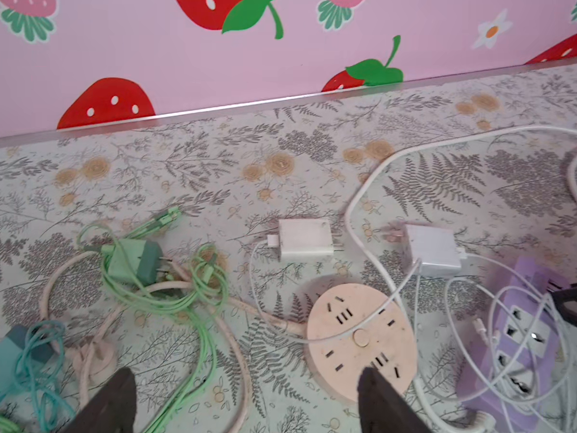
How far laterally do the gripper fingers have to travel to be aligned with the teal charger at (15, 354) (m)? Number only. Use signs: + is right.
-0.218
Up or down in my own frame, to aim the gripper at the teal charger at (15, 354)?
down
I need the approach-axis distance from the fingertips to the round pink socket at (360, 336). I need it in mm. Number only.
154
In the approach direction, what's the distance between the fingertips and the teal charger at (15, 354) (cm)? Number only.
15.1
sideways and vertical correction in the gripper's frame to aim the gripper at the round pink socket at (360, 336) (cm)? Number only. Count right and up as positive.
10.5, -15.7
